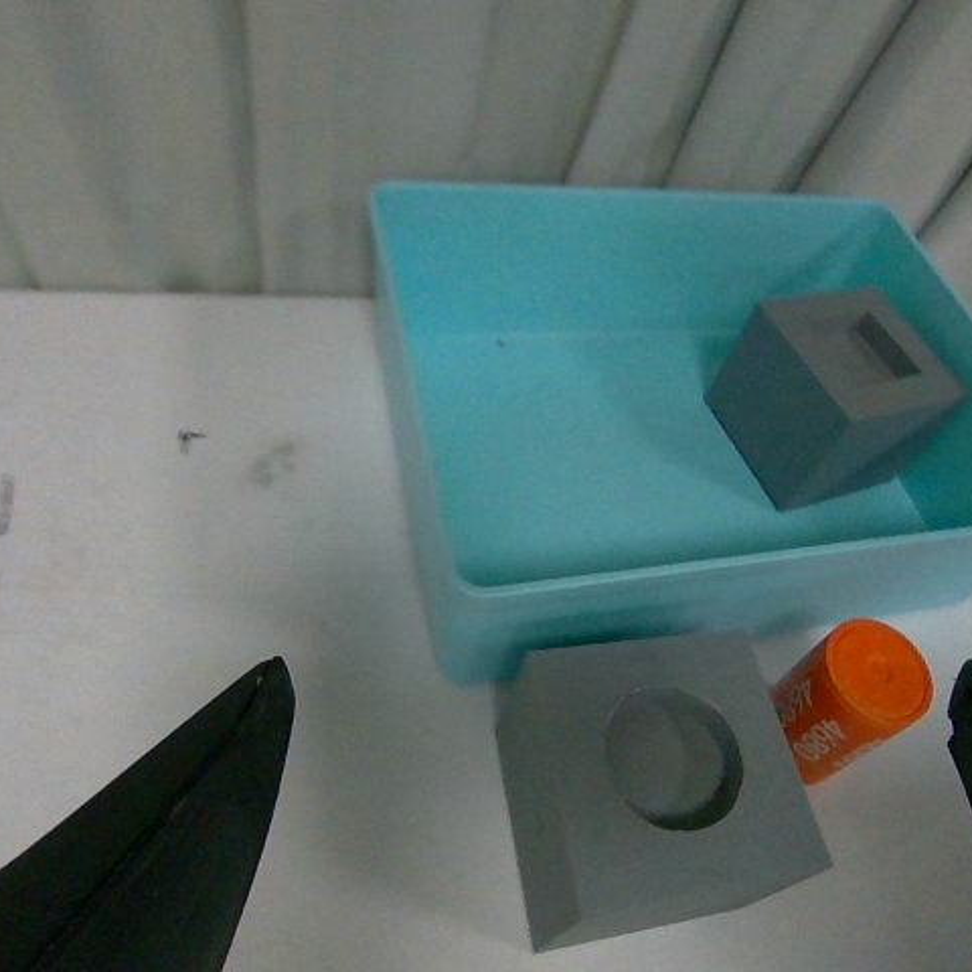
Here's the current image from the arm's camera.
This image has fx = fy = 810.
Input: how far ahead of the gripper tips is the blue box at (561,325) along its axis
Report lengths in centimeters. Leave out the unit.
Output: 41.5
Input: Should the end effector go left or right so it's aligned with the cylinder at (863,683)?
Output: right
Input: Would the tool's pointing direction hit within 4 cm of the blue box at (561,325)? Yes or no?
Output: no
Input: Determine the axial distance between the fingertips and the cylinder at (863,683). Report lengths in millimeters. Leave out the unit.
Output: 158
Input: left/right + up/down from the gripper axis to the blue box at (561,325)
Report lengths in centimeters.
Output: right by 1.1, down by 9.0
